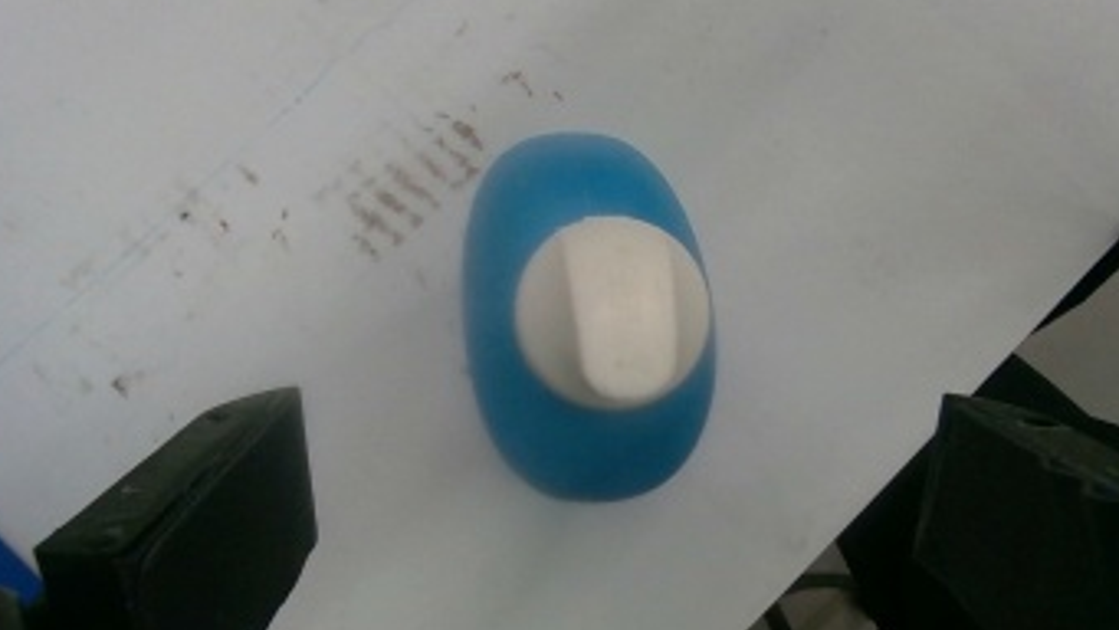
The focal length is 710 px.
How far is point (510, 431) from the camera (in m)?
0.139
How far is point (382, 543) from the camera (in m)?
0.295
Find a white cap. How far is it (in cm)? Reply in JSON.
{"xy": [612, 293], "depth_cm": 10.9}
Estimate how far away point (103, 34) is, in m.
0.303
